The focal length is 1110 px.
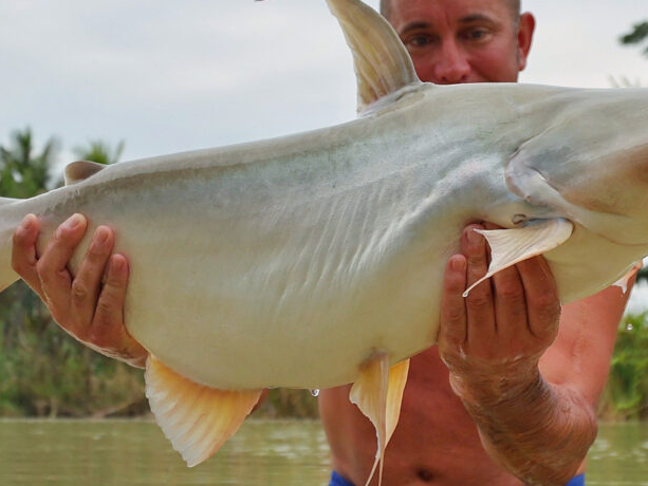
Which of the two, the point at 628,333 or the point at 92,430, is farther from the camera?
the point at 628,333

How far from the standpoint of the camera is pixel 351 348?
1.99 m

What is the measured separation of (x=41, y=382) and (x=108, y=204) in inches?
362

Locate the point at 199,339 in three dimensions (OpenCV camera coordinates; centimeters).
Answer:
(-24, 19, 215)

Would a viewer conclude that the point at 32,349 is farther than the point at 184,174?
Yes

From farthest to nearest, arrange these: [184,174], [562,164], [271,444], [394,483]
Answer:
[271,444]
[394,483]
[184,174]
[562,164]

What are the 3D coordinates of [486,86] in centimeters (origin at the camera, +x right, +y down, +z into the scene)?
(30, -29, 208)

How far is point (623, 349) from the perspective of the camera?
37.6 feet

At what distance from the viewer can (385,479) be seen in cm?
322

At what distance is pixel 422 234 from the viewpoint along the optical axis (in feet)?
6.40

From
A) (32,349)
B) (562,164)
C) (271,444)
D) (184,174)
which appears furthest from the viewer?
(32,349)

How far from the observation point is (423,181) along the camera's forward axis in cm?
198

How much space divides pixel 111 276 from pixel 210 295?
23 centimetres

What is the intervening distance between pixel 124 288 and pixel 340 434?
128 cm

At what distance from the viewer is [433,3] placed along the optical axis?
343 cm

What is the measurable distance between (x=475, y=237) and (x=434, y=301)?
0.53 ft

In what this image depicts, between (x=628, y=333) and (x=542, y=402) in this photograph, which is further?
(x=628, y=333)

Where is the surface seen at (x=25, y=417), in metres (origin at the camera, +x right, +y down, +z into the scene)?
(-2.82, 1.65, 10.43)

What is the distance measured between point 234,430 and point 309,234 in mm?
468

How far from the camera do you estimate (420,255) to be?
6.42ft

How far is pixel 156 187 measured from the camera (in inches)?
87.3

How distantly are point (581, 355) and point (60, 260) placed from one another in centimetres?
158

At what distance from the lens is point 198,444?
2.22m
